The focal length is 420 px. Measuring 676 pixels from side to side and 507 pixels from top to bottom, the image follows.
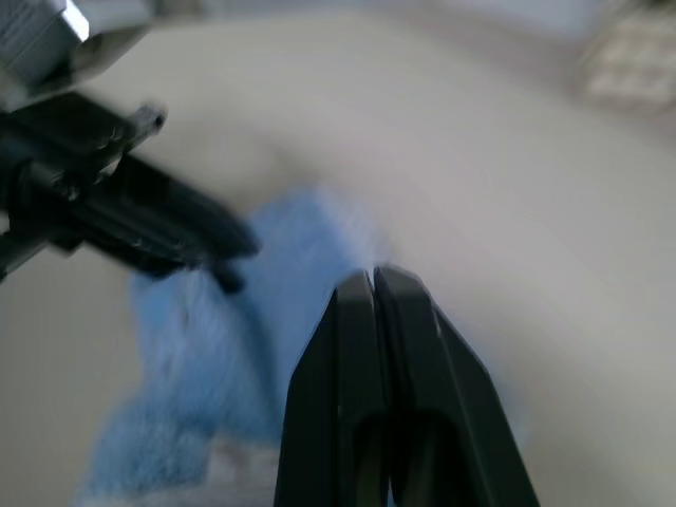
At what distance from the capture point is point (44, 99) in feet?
0.451

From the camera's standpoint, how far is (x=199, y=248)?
0.532 feet

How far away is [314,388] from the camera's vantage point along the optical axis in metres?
0.063

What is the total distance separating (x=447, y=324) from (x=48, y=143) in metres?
0.136

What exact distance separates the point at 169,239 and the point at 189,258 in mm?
10

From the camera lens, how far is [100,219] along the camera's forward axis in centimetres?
15.0

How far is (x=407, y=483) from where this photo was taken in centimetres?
6.4

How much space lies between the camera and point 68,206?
5.70 inches

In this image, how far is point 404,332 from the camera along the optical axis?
0.068 m

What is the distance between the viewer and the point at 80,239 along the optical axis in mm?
160

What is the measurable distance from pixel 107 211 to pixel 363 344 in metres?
0.122

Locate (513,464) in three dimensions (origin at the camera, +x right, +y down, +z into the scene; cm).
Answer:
(2.5, 2.9, 5.6)

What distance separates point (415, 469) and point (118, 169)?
0.475 ft

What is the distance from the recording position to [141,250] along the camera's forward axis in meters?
0.165

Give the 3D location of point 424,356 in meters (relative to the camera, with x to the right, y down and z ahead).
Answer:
(0.014, 0.016, 0.064)

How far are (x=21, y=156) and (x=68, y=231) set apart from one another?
0.032 metres

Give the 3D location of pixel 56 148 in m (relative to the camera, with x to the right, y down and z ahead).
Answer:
(-0.090, -0.034, 0.134)
